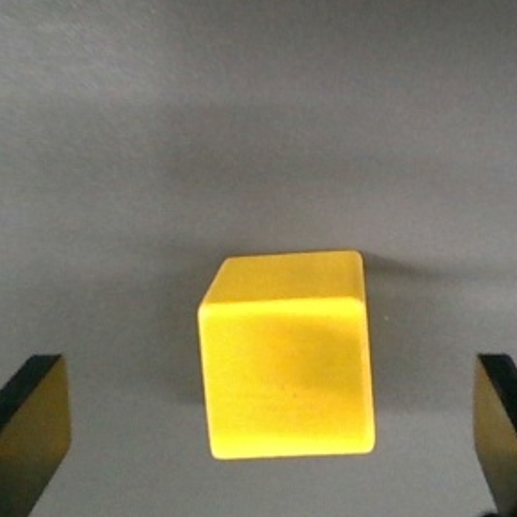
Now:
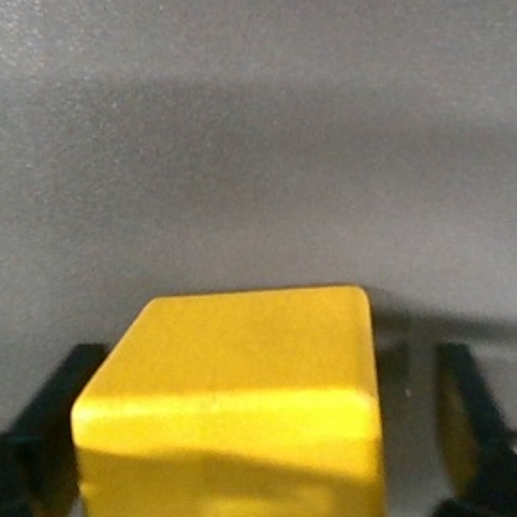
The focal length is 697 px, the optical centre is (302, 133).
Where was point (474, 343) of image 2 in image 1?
[427, 286]
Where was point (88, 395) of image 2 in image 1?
[207, 299]
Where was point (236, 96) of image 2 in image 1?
[281, 130]
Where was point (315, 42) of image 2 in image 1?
[330, 98]
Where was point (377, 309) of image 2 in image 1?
[367, 263]
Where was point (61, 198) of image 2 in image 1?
[170, 192]
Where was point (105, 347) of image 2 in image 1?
[195, 286]
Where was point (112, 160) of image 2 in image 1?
[202, 169]
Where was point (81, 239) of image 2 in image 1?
[181, 218]
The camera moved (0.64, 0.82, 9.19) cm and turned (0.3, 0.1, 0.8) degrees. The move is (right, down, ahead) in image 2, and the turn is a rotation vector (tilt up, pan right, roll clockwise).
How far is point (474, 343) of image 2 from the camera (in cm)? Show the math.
Match in image 1: (427, 286)
Lens distortion: small
Corrected for the turn = (427, 286) rotated by (-0.3, -0.1, -0.8) degrees = (428, 288)
Parallax in y = 288 − 343 = -55 px
Pixels from centre = 288 − 133 = 155 px
Depth = (focal length × move down − pixels from centre × move ahead) / parallax = (697 × 0.82 − 155 × 9.19) / (-55) = (571.54 − 1424.45) / (-55) = -852.91 / (-55) = 15.5 cm
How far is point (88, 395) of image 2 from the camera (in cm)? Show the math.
Match in image 1: (207, 299)
Lens distortion: small
Corrected for the turn = (207, 299) rotated by (-0.3, -0.1, -0.8) degrees = (208, 304)
Parallax in x = 208 − 88 = 120 px
Pixels from centre = 208 − 302 = -94 px
Depth = (focal length × move right − pixels from centre × move ahead) / parallax = (697 × 0.64 − (-94) × 9.19) / 120 = (446.08 − (-863.86)) / 120 = 1309.94 / 120 = 10.9 cm
